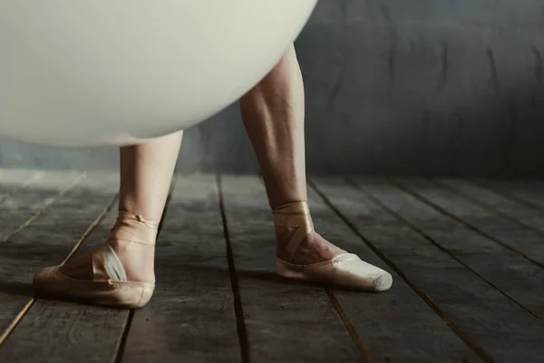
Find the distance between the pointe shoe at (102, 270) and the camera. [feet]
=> around 8.0 feet
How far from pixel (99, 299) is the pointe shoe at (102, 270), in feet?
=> around 0.2 feet
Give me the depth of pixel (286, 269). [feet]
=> around 8.7 feet
